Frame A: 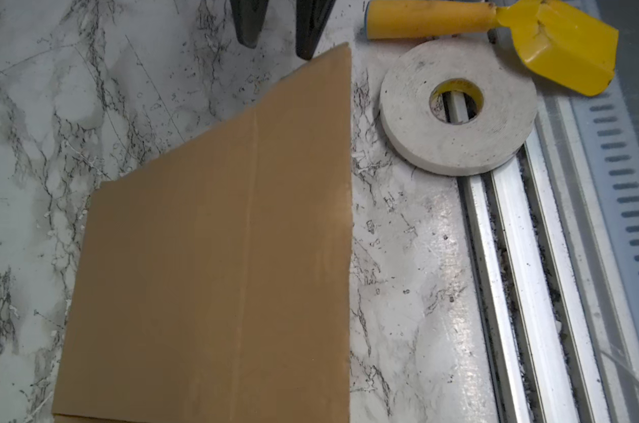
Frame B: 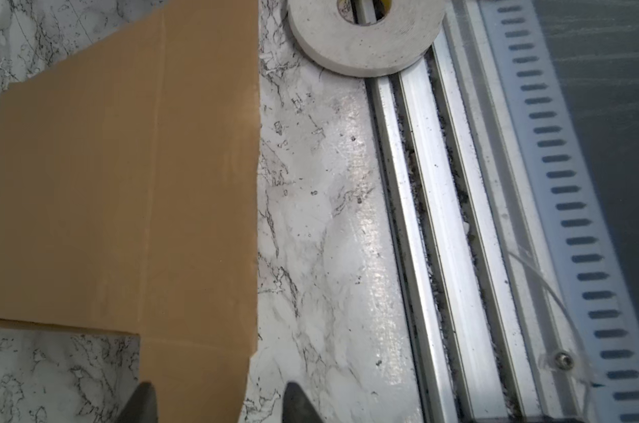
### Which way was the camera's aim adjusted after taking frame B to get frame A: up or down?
Up

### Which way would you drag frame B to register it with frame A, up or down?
Down

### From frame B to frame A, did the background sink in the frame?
Yes

